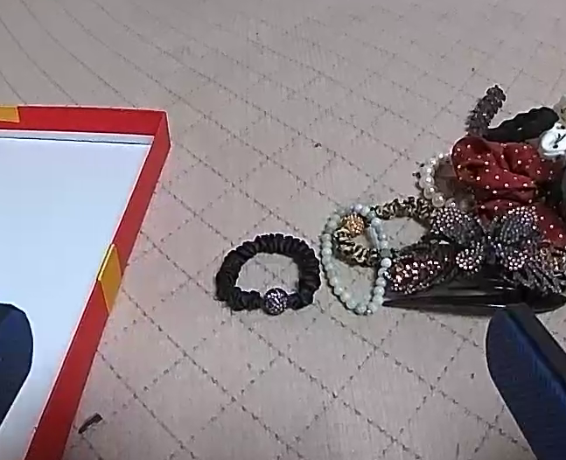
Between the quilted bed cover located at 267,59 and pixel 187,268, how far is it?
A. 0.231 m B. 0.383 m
A.

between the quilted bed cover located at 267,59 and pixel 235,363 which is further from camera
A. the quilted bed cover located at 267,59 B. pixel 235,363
A.

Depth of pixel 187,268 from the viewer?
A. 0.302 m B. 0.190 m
A.

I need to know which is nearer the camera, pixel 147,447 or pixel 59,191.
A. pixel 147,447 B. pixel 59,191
A.

